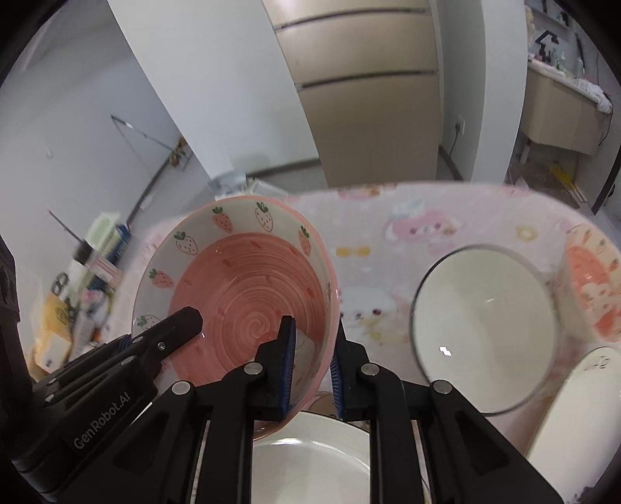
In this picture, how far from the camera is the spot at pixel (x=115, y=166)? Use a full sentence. Measured from the camera, the spot at pixel (x=115, y=166) is 1.730 m away.
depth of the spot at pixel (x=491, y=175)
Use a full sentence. The spot at pixel (x=491, y=175) has a depth from the camera of 0.926 m.
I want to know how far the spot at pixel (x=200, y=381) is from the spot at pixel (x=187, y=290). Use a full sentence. Going straight from the spot at pixel (x=200, y=381) to the spot at pixel (x=187, y=290) covers 0.058 m.
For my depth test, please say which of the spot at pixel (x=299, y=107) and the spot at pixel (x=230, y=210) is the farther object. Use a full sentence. Measured from the camera, the farther of the spot at pixel (x=299, y=107) and the spot at pixel (x=230, y=210) is the spot at pixel (x=299, y=107).
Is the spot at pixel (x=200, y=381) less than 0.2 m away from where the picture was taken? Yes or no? yes
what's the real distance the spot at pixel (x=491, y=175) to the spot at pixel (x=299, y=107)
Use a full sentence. The straight-line distance between the spot at pixel (x=491, y=175) and the spot at pixel (x=299, y=107) is 1.125 m.
